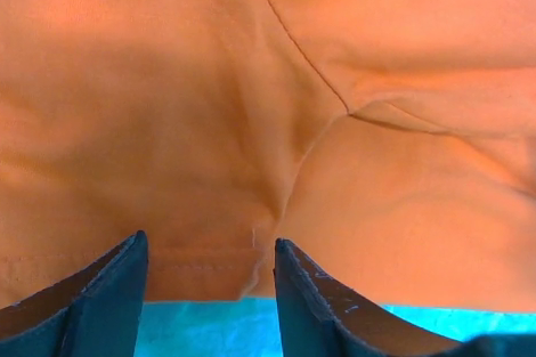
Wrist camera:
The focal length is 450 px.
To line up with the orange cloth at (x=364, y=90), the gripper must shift right.
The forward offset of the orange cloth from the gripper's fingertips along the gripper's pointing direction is 4.2 centimetres.
